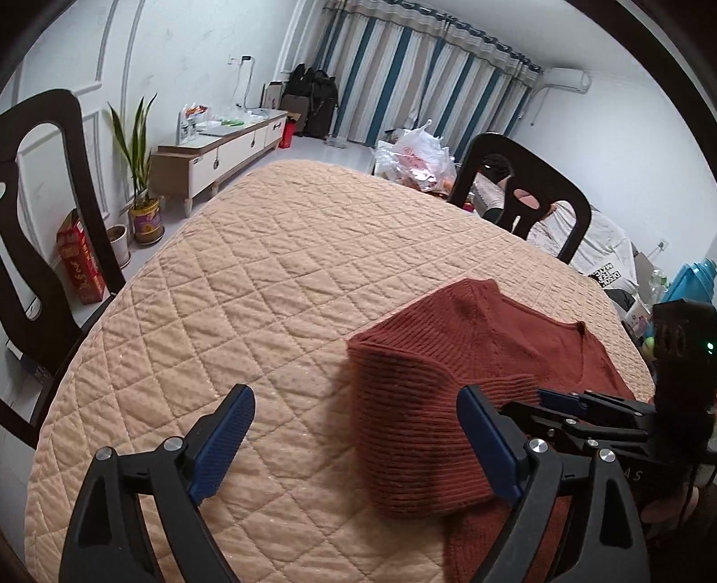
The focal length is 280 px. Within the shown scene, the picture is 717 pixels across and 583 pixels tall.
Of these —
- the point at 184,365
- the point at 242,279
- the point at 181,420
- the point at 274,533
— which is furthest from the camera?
the point at 242,279

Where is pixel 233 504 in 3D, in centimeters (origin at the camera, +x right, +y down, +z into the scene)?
(-5.6, 9.5, 8.7)

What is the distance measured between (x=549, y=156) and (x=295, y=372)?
3686 mm

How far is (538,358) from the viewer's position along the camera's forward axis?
0.697ft

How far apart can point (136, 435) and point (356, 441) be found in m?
0.116

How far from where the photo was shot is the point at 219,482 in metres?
0.066

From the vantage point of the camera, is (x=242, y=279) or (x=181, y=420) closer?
(x=181, y=420)

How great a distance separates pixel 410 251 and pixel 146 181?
146.0 cm

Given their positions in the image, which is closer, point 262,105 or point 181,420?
point 181,420

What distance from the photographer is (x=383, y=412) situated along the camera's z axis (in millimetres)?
125

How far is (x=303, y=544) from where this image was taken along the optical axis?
0.083m

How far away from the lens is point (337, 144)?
3.257 meters

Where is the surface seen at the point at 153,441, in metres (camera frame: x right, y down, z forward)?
(-0.100, 0.072, 0.092)

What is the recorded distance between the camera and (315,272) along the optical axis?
0.217 meters

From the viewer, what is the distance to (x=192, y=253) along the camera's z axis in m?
0.191

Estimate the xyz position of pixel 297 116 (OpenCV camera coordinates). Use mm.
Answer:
(-641, -1903, 2516)

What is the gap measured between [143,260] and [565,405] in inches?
59.40

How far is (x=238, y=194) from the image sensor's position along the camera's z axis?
0.277 metres

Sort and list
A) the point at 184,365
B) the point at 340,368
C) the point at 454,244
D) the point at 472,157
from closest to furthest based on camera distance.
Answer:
the point at 184,365 → the point at 340,368 → the point at 454,244 → the point at 472,157

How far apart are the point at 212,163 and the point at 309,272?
1.573m

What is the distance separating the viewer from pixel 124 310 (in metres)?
0.135

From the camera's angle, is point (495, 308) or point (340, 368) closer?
point (340, 368)

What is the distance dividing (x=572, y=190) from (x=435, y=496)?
74.0 cm
